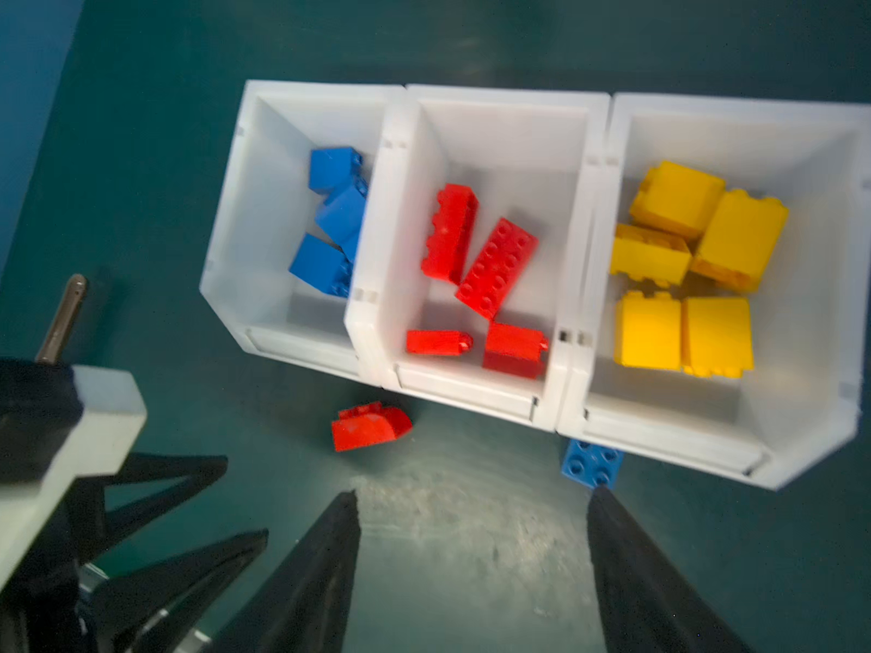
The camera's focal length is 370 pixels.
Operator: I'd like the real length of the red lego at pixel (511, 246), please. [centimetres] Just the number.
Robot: 6.3
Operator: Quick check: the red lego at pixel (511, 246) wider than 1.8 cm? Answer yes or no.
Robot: yes
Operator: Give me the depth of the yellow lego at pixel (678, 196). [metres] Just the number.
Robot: 0.227
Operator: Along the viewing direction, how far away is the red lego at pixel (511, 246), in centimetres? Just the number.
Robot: 25.9
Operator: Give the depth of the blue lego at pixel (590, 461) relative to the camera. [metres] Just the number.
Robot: 0.236
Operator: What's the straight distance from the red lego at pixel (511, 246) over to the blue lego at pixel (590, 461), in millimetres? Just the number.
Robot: 143
